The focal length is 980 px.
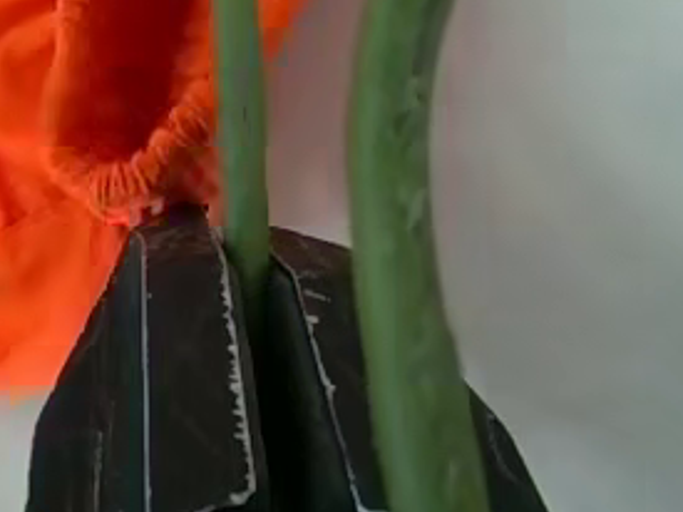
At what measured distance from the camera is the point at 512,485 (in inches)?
2.58

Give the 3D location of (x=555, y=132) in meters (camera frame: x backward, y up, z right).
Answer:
(-0.115, 0.014, 0.023)

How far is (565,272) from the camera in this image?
0.386 ft

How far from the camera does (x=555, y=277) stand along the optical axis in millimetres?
118

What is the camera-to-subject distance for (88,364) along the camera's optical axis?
6.8 cm

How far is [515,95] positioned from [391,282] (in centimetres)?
5.8

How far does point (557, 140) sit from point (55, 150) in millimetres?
56

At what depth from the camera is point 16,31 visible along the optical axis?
0.459 ft

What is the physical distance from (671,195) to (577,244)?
0.037 ft

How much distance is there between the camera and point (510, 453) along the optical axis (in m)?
0.07

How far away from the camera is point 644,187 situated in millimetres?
112

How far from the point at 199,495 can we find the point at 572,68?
0.07 meters

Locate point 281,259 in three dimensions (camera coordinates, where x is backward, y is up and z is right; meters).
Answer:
(-0.077, 0.000, -0.005)

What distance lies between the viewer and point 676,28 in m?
0.11

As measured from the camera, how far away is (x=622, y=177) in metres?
0.11

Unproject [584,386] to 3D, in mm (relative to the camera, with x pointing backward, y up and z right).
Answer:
(-119, -14, 27)
